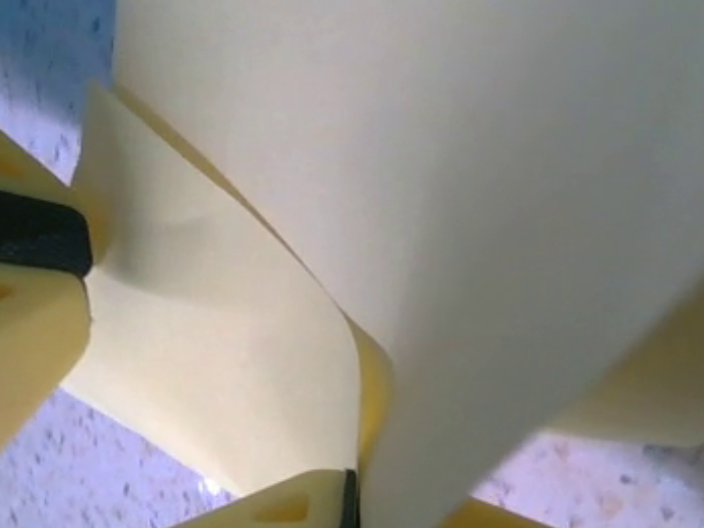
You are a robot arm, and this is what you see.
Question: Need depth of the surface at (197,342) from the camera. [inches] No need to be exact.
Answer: about 5 in

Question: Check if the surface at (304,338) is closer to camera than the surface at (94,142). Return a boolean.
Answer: true

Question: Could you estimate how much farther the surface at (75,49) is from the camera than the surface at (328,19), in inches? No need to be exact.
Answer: about 2 in

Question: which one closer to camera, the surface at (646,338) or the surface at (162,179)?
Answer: the surface at (646,338)

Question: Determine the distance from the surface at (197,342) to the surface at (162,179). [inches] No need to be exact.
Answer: about 1 in

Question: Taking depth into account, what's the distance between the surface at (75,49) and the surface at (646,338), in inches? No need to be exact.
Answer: about 4 in

